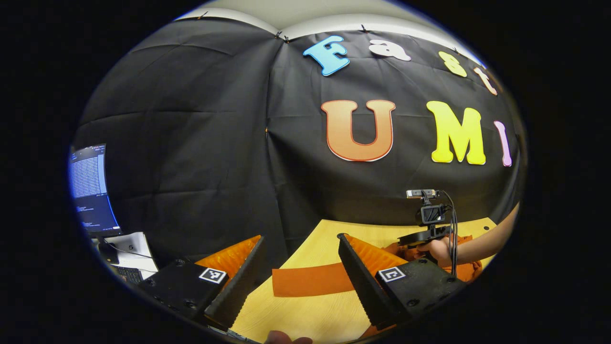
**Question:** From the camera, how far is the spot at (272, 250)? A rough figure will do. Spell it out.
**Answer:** Seventy centimetres.

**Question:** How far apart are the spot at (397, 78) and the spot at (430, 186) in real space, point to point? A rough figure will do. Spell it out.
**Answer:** Fifty-five centimetres.

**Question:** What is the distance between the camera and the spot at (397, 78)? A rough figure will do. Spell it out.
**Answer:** Forty-five centimetres.

